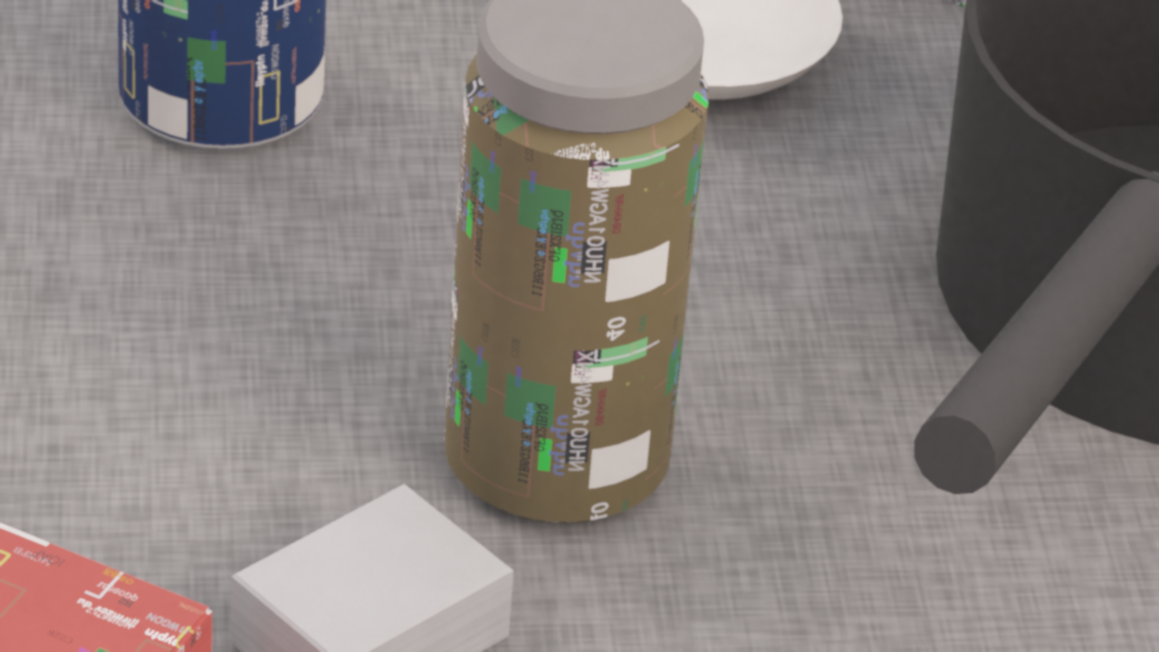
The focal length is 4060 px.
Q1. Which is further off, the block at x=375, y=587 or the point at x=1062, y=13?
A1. point at x=1062, y=13

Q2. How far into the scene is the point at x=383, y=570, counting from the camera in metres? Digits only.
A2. 1.103

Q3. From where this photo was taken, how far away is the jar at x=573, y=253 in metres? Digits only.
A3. 1.095

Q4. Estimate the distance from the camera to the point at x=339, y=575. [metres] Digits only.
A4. 1.101

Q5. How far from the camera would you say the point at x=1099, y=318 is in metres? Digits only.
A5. 1.086

